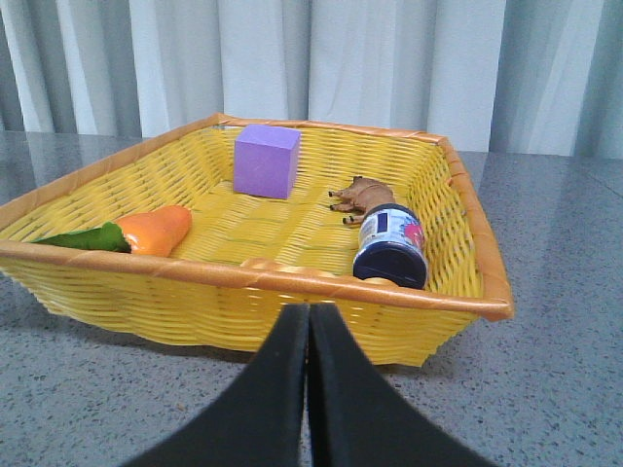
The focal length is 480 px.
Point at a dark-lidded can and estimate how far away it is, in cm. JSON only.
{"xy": [390, 253], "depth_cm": 30.4}
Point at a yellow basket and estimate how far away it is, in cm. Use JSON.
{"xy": [196, 297], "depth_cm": 23.6}
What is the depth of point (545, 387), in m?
0.270
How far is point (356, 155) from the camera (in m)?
0.572
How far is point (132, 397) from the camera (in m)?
0.248
